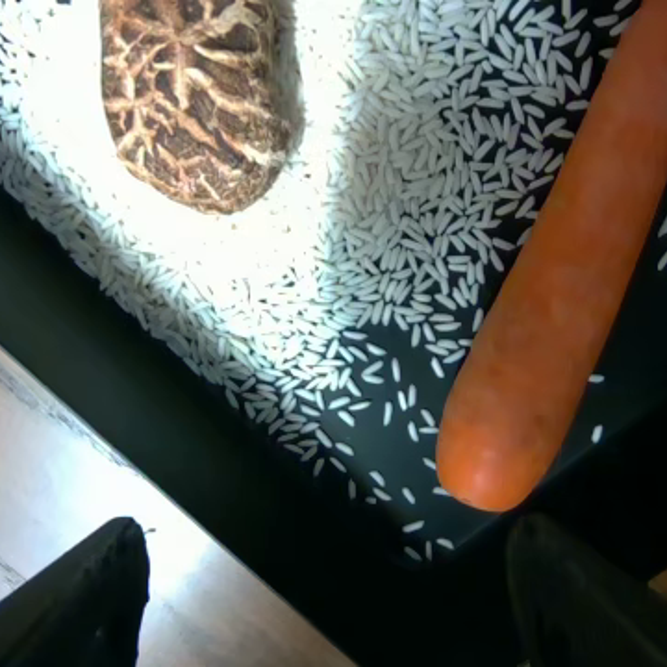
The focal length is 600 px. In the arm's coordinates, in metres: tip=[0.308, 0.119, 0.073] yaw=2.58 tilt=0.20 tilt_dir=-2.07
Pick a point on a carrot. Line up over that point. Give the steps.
Carrot: at (515, 395)
Spot straight below the gripper: (329, 380)
Offset right in the picture ≈ 0.045 m
Offset up in the picture ≈ 0.007 m (measured in the arm's xy plane; from this camera angle, the point appears below the landing spot)
Picture right, in the arm's axes = (cos(yaw), sin(yaw)) = (cos(2.58), sin(2.58)) = (-0.846, 0.533)
Picture up, in the arm's axes = (-sin(yaw), cos(yaw)) = (-0.533, -0.846)
Move = offset right × picture right + offset up × picture up = 0.045 × (-0.846, 0.533) + 0.007 × (-0.533, -0.846) = (-0.042, 0.018) m
Goal = tip + move = (0.308, 0.119) + (-0.042, 0.018) = (0.266, 0.137) m
Length of the move = √((-0.042)² + 0.018²) = 0.046 m
Lined up before the move (within 0.02 m)? 0.046 ≥ 0.02, so no
